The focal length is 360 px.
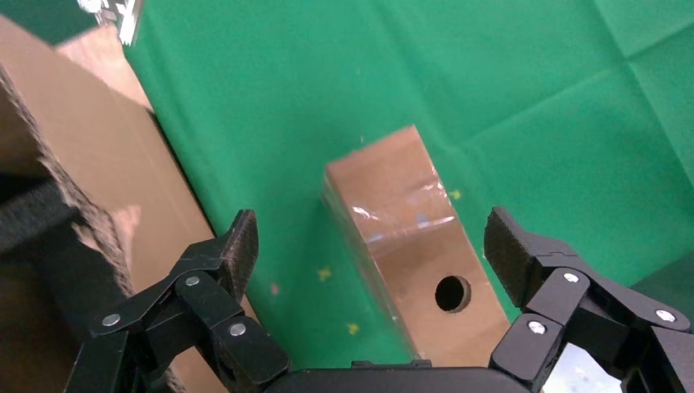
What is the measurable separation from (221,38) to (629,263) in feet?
1.794

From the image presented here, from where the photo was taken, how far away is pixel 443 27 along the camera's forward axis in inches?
16.10

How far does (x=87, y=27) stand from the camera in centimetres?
36.2

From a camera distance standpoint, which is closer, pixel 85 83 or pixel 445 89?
pixel 85 83

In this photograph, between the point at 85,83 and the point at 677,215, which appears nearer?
the point at 85,83

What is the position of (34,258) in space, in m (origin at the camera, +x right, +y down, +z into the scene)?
(-0.341, 0.063, 0.384)

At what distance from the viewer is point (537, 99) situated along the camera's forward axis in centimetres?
42.1

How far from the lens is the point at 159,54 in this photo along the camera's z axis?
0.366m

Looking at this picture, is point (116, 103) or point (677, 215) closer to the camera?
point (116, 103)

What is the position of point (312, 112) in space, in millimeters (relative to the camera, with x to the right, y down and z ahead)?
(-39, -96, 388)

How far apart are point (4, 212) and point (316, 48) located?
0.356 m

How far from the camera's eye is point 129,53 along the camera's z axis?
36.5 cm

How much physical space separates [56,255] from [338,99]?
360 millimetres

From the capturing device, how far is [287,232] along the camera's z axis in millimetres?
379

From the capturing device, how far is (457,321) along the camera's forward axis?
174 millimetres

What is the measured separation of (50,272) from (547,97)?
2.001 feet

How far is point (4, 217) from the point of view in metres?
0.350
